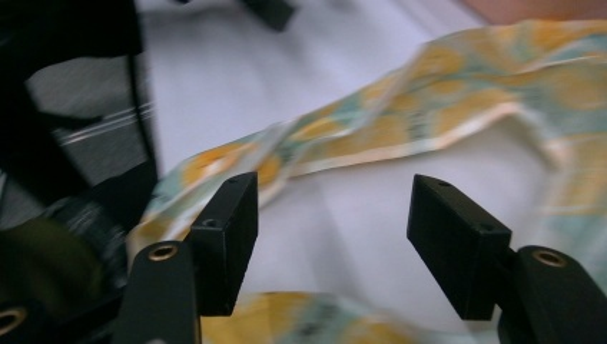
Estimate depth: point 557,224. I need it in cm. roughly 15.0 cm
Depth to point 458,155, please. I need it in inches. roughly 7.0 in
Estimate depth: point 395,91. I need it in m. roughly 0.196 m
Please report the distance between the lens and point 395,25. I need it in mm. roughly 256 mm
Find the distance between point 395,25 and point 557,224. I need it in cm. roughly 18.7 cm
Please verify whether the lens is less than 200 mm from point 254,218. yep
